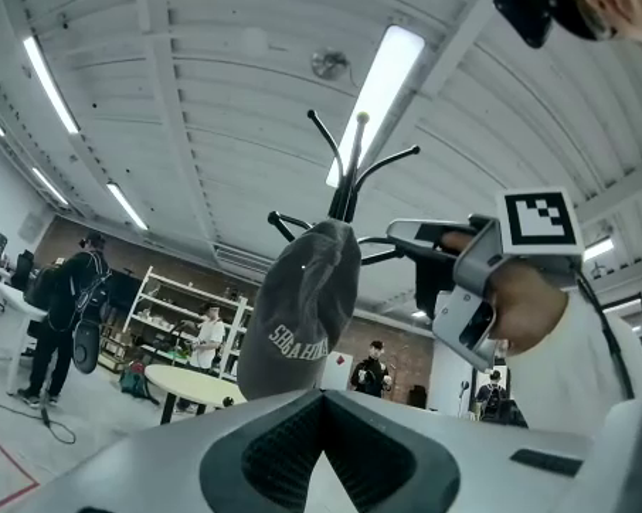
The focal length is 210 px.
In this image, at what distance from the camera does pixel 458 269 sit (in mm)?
162

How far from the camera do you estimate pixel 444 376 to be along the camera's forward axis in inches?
154.59

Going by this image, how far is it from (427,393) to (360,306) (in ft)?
8.729

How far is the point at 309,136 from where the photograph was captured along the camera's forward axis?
5.789 ft

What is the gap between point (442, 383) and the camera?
3.880 metres

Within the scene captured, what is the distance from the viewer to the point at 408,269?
3144 millimetres

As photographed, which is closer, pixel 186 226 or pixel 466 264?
pixel 466 264

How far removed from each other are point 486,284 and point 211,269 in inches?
178.62

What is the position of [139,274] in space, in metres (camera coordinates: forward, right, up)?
(3.478, -3.601, -0.237)

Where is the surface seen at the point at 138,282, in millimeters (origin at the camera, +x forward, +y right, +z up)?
(3387, -3569, -398)

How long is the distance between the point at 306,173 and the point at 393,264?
1.823 metres

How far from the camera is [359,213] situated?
243.8 centimetres

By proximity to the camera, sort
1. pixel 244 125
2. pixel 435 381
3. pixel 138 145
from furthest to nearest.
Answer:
pixel 435 381 > pixel 138 145 > pixel 244 125

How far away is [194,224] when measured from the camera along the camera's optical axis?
343.4 centimetres

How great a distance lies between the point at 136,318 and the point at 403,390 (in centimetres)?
552.0

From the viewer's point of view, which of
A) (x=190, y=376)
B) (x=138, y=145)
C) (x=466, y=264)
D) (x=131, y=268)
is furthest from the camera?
(x=131, y=268)

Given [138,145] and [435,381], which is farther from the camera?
[435,381]

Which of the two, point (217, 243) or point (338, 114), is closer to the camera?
point (338, 114)

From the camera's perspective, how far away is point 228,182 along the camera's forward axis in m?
2.462

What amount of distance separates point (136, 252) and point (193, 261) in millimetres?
1299

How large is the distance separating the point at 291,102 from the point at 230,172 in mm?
1149

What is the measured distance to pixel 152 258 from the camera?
372.7 centimetres

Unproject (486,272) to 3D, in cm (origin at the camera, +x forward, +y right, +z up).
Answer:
(14.2, 12.7, -0.9)
